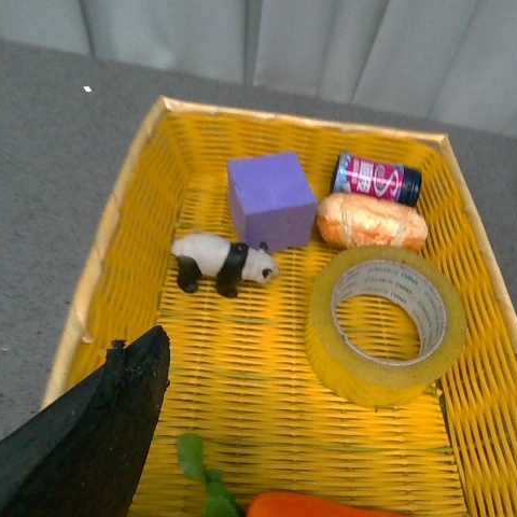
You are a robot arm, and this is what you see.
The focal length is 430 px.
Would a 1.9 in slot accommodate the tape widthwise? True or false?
false
